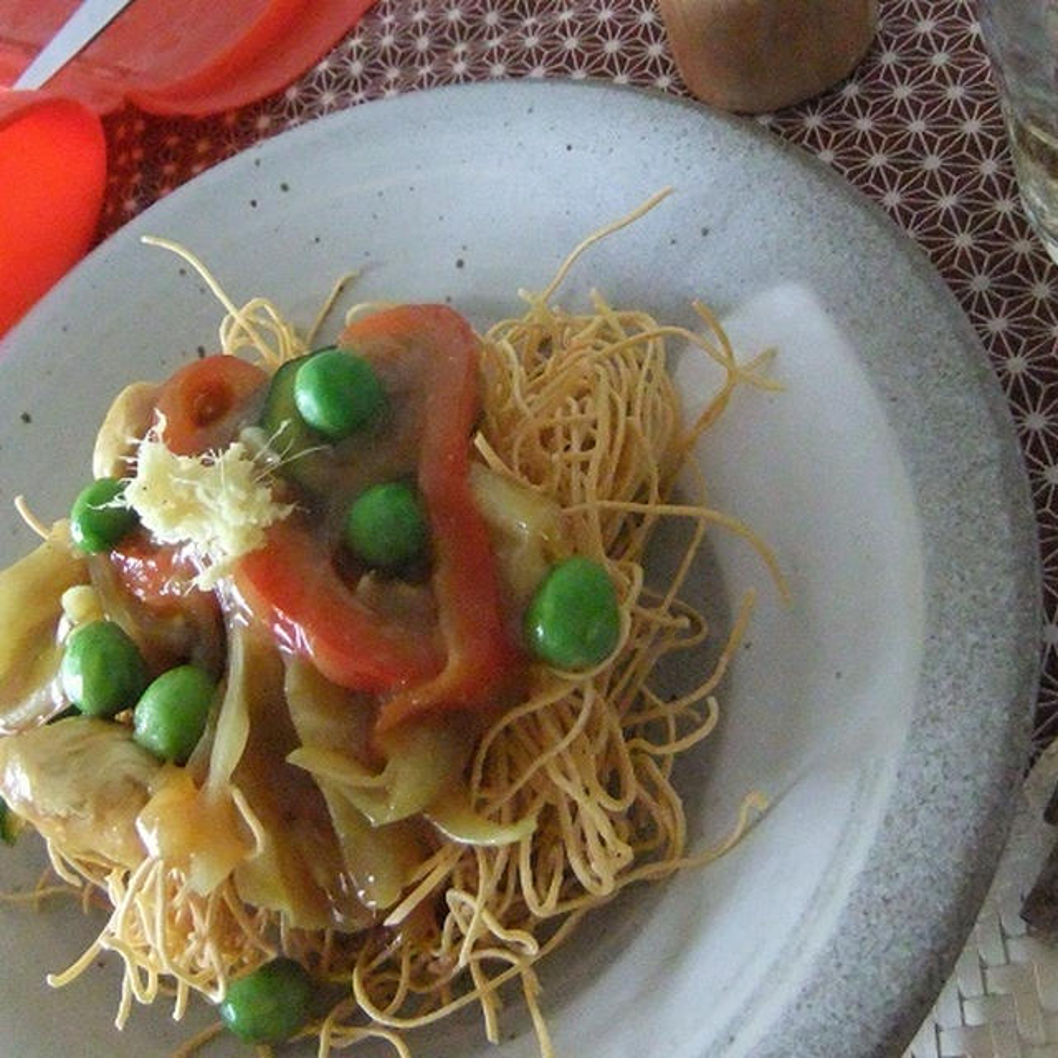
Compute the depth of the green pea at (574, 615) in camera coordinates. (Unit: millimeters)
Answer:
about 264 mm
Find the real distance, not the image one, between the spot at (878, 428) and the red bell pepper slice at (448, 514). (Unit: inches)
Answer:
about 2.2 in
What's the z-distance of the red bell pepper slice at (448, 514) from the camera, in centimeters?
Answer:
about 27.4 cm
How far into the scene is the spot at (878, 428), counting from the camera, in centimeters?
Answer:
about 26.6 cm
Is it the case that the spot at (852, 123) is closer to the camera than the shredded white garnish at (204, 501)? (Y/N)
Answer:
N
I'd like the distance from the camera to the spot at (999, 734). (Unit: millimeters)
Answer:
about 243 mm
